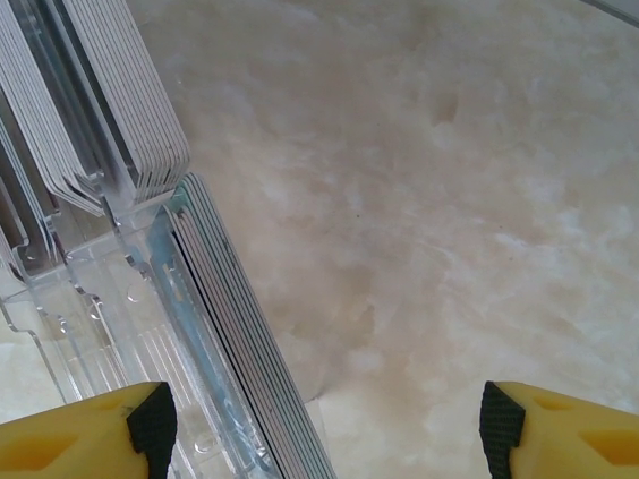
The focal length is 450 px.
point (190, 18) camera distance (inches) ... 8.4
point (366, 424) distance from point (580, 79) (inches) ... 8.1
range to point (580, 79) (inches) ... 8.9
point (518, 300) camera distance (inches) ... 8.8
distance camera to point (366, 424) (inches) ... 8.5
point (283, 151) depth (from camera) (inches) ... 8.5
